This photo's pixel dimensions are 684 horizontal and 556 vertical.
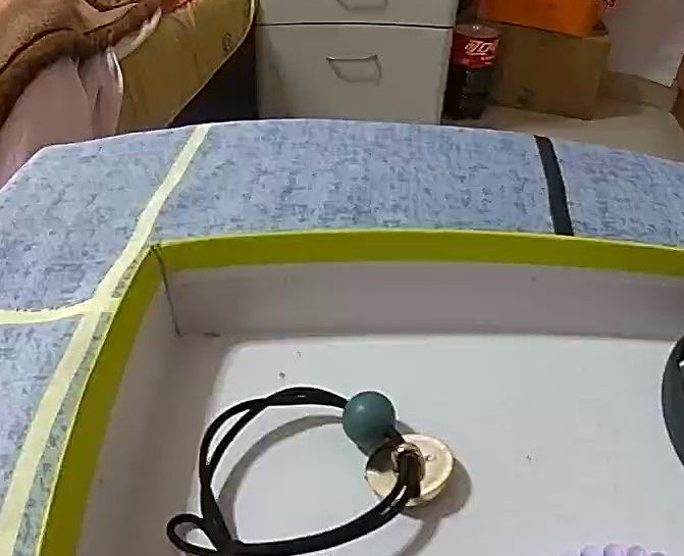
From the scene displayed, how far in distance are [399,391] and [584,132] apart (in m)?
1.417

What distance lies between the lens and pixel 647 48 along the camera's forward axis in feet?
4.907

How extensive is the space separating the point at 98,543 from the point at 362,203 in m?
0.152

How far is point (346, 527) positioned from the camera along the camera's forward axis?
0.123 metres

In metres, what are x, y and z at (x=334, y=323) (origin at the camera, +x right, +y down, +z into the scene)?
(-0.002, 0.013, 0.180)

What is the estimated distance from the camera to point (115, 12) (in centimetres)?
87.6

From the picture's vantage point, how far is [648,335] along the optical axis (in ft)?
0.571

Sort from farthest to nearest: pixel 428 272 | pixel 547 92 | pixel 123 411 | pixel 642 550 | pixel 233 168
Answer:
1. pixel 547 92
2. pixel 233 168
3. pixel 428 272
4. pixel 123 411
5. pixel 642 550

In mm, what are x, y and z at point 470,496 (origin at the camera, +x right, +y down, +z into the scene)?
(29, 51, 138)

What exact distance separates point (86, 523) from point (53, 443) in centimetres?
4.8

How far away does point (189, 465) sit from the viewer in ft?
0.492

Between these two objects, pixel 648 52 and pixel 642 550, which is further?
pixel 648 52

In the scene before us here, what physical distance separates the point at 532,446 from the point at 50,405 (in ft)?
0.449

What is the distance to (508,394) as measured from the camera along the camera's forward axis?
0.161 meters

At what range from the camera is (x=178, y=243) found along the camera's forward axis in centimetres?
17.0

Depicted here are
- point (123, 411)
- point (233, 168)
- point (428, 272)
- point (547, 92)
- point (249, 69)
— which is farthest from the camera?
point (547, 92)

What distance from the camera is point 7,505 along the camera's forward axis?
0.144m

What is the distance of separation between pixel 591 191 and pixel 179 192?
0.164 meters

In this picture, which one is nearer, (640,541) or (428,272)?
(640,541)

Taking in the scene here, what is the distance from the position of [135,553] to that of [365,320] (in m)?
0.088

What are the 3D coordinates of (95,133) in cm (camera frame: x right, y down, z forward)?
(-29.3, -18.2, 68.7)

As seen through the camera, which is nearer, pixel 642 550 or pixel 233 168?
pixel 642 550

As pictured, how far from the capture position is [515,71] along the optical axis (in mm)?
1400
